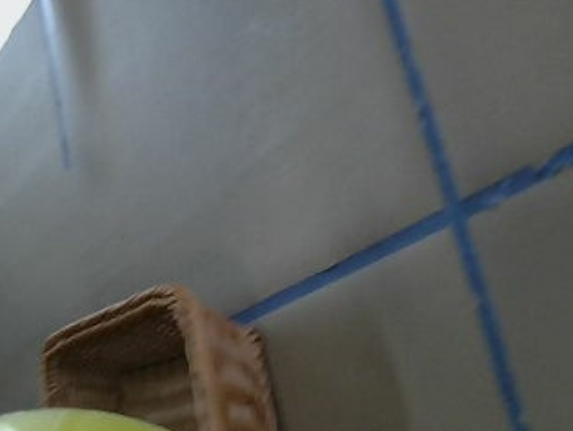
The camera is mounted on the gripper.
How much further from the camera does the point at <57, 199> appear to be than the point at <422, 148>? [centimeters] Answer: I'd say 35.5 centimeters.
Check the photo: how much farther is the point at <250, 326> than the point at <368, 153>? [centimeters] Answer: by 7.8 centimeters
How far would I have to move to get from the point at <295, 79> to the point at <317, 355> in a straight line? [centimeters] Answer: 16.9 centimeters
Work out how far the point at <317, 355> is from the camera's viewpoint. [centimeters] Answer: The point at <317, 355> sits about 49.8 centimeters away.
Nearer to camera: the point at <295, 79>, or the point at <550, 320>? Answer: It looks like the point at <550, 320> is nearer.
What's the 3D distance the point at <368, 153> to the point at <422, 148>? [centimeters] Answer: My estimate is 3.9 centimeters.
